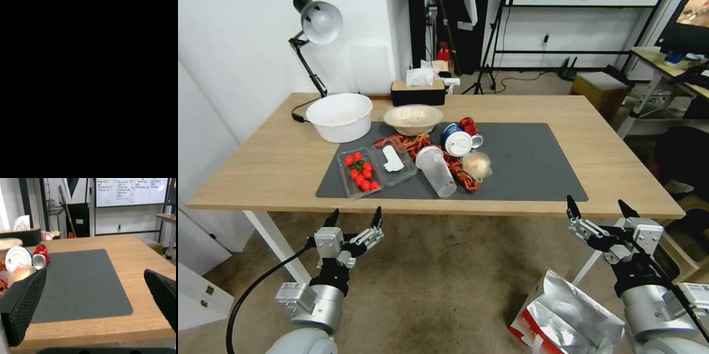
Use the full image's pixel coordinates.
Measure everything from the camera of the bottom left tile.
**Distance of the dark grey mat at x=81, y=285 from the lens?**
I'd say 373 millimetres.

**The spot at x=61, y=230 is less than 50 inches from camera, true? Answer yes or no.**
No.

